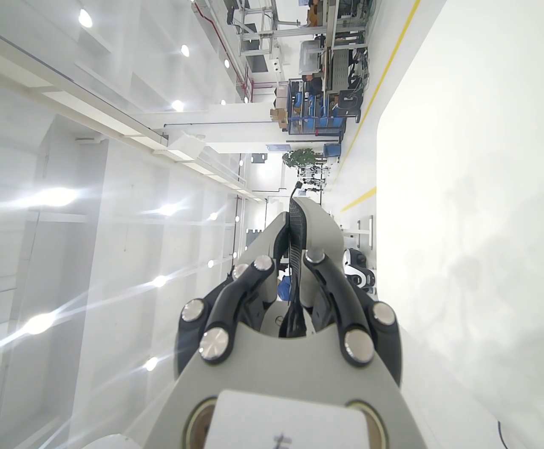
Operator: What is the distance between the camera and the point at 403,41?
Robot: 194.9 centimetres
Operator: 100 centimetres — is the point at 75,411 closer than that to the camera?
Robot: No
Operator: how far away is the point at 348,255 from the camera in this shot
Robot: 285.5 centimetres
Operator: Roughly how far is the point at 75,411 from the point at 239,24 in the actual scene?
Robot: 782.2 centimetres
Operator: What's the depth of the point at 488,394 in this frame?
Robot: 20.7 centimetres
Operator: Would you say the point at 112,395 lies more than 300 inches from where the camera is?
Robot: No
